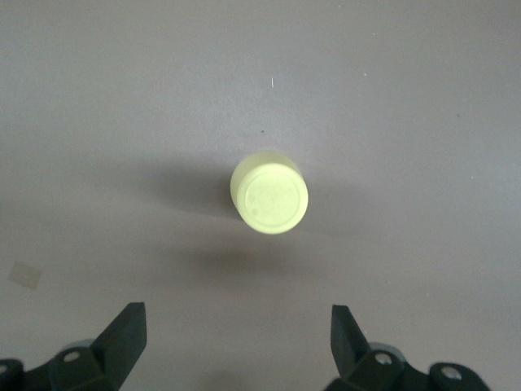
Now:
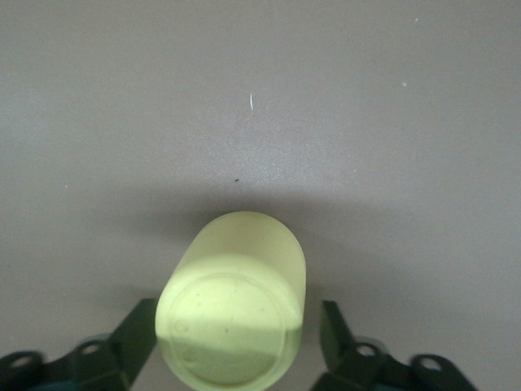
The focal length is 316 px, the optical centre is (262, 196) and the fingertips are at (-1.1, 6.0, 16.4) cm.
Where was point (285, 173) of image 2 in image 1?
[292, 127]
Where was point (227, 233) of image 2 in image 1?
[265, 158]
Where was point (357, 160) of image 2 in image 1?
[336, 120]
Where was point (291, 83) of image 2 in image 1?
[296, 71]
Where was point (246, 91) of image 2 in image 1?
[269, 75]
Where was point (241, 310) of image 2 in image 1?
[280, 189]
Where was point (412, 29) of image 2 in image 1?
[370, 39]
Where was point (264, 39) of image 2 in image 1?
[280, 42]
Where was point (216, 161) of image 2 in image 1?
[250, 119]
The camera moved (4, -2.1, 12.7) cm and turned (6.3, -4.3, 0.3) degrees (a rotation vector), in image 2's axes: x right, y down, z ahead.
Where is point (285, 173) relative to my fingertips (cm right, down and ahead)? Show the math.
Match in image 1: (292, 127)
Lens distortion: small
Without the rotation = (292, 127) rotated by (-6.3, 4.3, -0.3) degrees = (315, 162)
Disparity in x = 315 − 285 = 30 px
Pixels from centre = 315 − 262 = 53 px
Depth = (focal length × move right − pixels from centre × move ahead) / disparity = (316 × 4 − 53 × 12.7) / 30 = (1264 − 673.1) / 30 = 590.9 / 30 = 19.7 cm
Right of the camera = (x − centre x) × depth / focal length = (285 − 262) × 19.7 / 316 = 1.4 cm
Down from the camera = (y − centre y) × depth / focal length = (173 − 196) × 19.7 / 316 = -1.4 cm
Offset = (right, down, depth) − fingertips = (1.4, -1.4, 19.7) − (-1.1, 6.0, 16.4) = (2.5, -7.4, 3.3) cm
Would the fingertips close on that exact spot? no
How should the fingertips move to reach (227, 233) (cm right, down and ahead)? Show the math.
Match in image 1: (265, 158)
Lens distortion: small
Without the rotation = (265, 158) rotated by (-6.3, 4.3, -0.3) degrees = (289, 193)
Disparity in x = 289 − 227 = 62 px
Pixels from centre = 289 − 262 = 27 px
Depth = (focal length × move right − pixels from centre × move ahead) / disparity = (316 × 4 − 27 × 12.7) / 62 = (1264 − 342.9) / 62 = 921.1 / 62 = 14.9 cm
Right of the camera = (x − centre x) × depth / focal length = (227 − 262) × 14.9 / 316 = -1.7 cm
Down from the camera = (y − centre y) × depth / focal length = (233 − 196) × 14.9 / 316 = 1.7 cm
Offset = (right, down, depth) − fingertips = (-1.7, 1.7, 14.9) − (-1.1, 6.0, 16.4) = (-0.6, -4.3, -1.5) cm
Would the fingertips close on that exact spot? no
